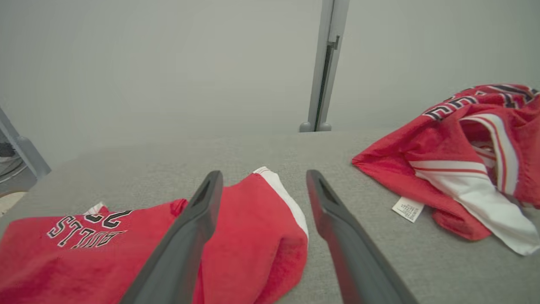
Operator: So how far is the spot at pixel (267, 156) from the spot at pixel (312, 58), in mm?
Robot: About 422 millimeters.
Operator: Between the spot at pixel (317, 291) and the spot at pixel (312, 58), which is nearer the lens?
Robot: The spot at pixel (317, 291).
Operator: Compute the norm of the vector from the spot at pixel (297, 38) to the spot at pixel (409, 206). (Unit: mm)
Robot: About 522 millimeters.
